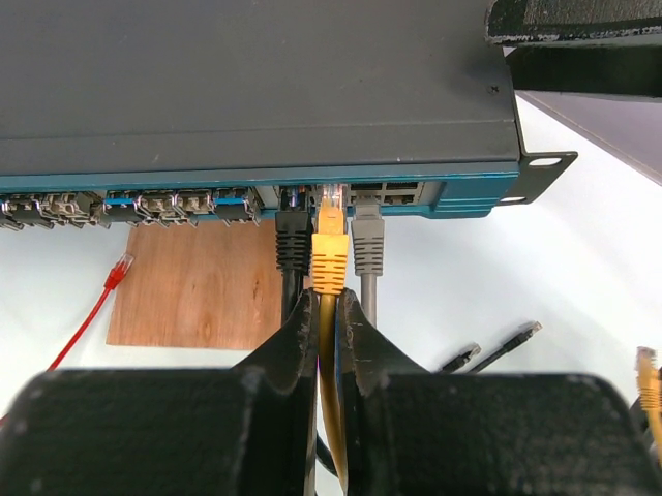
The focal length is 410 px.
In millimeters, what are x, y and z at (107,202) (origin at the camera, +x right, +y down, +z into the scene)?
(-88, -19, 156)

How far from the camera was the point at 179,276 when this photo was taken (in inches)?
17.82

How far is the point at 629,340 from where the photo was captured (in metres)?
0.40

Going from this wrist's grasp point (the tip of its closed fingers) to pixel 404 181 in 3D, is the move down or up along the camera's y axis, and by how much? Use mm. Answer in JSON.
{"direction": "up", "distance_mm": 43}

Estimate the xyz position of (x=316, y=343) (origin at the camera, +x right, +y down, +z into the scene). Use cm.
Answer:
(-0.4, 2.1, 9.4)

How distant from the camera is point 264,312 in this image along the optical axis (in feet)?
1.42

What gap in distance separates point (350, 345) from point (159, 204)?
0.345ft

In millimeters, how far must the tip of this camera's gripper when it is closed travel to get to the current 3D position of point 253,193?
53

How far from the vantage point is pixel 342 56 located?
16.0 centimetres

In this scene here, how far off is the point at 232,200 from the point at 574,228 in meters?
0.41

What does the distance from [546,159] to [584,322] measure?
33.2 cm

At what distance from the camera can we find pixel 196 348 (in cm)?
43.2

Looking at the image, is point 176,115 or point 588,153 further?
point 588,153

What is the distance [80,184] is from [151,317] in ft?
1.06

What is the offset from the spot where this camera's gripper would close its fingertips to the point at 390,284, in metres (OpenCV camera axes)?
(0.062, 0.019, 0.287)

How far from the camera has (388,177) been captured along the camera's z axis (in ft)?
0.48

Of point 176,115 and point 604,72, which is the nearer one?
point 176,115

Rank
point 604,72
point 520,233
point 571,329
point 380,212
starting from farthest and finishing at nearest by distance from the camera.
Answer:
point 520,233
point 571,329
point 604,72
point 380,212

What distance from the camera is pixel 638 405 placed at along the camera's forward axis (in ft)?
1.25

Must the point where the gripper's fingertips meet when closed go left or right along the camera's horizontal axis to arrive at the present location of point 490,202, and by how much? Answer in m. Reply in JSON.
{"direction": "right", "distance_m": 0.067}

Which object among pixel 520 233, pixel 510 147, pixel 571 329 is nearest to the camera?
pixel 510 147

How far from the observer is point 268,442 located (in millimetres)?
40

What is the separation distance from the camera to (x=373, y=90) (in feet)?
0.51

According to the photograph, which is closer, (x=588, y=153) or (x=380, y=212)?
(x=380, y=212)

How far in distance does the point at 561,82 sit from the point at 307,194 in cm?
14.1

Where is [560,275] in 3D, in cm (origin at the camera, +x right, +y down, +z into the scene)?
(23.9, 2.6, 42.4)

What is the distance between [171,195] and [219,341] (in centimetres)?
30.0
